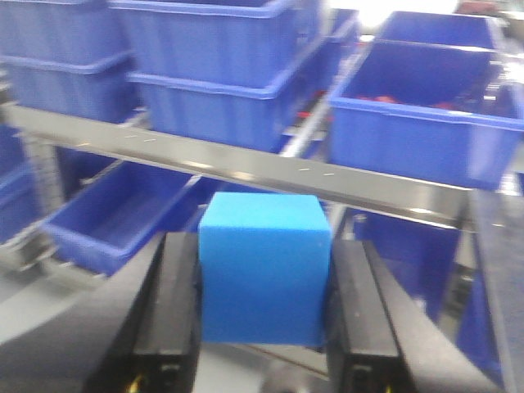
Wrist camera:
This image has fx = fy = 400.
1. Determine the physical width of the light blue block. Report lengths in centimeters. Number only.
3.3
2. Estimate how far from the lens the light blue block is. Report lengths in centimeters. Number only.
10.3
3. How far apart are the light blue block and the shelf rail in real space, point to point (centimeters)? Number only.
86.8
